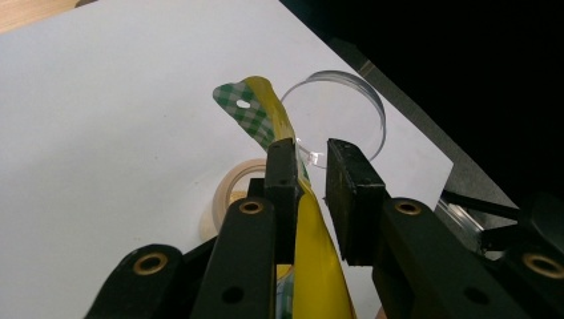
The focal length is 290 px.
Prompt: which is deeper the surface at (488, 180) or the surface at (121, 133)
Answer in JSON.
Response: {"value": "surface at (488, 180)"}

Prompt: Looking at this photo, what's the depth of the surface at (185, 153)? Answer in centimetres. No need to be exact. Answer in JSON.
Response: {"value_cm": 31}

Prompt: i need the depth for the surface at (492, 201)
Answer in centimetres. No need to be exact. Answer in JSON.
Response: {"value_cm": 141}

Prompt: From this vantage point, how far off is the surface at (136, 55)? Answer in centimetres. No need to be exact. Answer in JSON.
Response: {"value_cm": 34}

